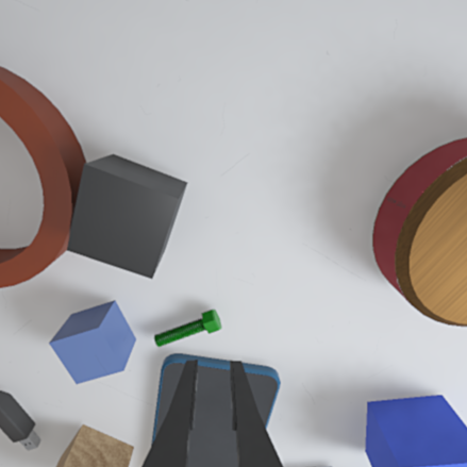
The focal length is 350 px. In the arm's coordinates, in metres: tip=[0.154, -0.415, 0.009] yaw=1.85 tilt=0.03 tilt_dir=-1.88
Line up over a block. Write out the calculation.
Block: at (124, 214)
Where the gripper would land: (217, 284)
Gap right in the picture ~ -0.038 m
Gap up in the picture ~ 0.049 m
Picture right, in the arm's axes = (cos(yaw), sin(yaw)) = (cos(1.85), sin(1.85)) = (-0.276, 0.961)
Picture up, in the arm's axes = (-sin(yaw), cos(yaw)) = (-0.961, -0.276)
Move = gap right * picture right + gap up * picture up = -0.038 * (-0.276, 0.961) + 0.049 * (-0.961, -0.276) = (-0.037, -0.050) m
Target = tip + move = (0.154, -0.415) + (-0.037, -0.050) = (0.117, -0.465) m
Length of the move = sqrt((-0.037)**2 + (-0.050)**2) = 0.062 m
Lined up before the move (within 0.02 m)? 0.062 >= 0.02, so no
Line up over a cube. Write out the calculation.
Cube: at (427, 449)
Where the gripper would land: (217, 284)
Gap right in the picture ~ 0.118 m
Gap up in the picture ~ -0.081 m
Picture right, in the arm's axes = (cos(yaw), sin(yaw)) = (cos(1.85), sin(1.85)) = (-0.276, 0.961)
Picture up, in the arm's axes = (-sin(yaw), cos(yaw)) = (-0.961, -0.276)
Move = gap right * picture right + gap up * picture up = 0.118 * (-0.276, 0.961) + (-0.081) * (-0.961, -0.276) = (0.045, 0.136) m
Target = tip + move = (0.154, -0.415) + (0.045, 0.136) = (0.199, -0.279) m
Length of the move = sqrt(0.045**2 + 0.136**2) = 0.143 m
Lined up before the move (within 0.02 m)? 0.143 >= 0.02, so no
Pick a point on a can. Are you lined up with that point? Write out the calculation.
Can: at (455, 232)
Where the gripper would land: (217, 284)
Gap right in the picture ~ 0.099 m
Gap up in the picture ~ 0.043 m
Picture right, in the arm's axes = (cos(yaw), sin(yaw)) = (cos(1.85), sin(1.85)) = (-0.276, 0.961)
Picture up, in the arm's axes = (-sin(yaw), cos(yaw)) = (-0.961, -0.276)
Move = gap right * picture right + gap up * picture up = 0.099 * (-0.276, 0.961) + 0.043 * (-0.961, -0.276) = (-0.069, 0.083) m
Target = tip + move = (0.154, -0.415) + (-0.069, 0.083) = (0.085, -0.332) m
Length of the move = sqrt((-0.069)**2 + 0.083**2) = 0.108 m
Lined up (within 0.02 m)? 0.108 >= 0.02, so no
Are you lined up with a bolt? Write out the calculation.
Bolt: at (190, 328)
Where the gripper would land: (217, 284)
Gap right in the picture ~ -0.015 m
Gap up in the picture ~ -0.024 m
Picture right, in the arm's axes = (cos(yaw), sin(yaw)) = (cos(1.85), sin(1.85)) = (-0.276, 0.961)
Picture up, in the arm's axes = (-sin(yaw), cos(yaw)) = (-0.961, -0.276)
Move = gap right * picture right + gap up * picture up = -0.015 * (-0.276, 0.961) + (-0.024) * (-0.961, -0.276) = (0.027, -0.008) m
Target = tip + move = (0.154, -0.415) + (0.027, -0.008) = (0.181, -0.423) m
Length of the move = sqrt(0.027**2 + (-0.008)**2) = 0.028 m
Lined up (within 0.02 m)? 0.028 >= 0.02, so no
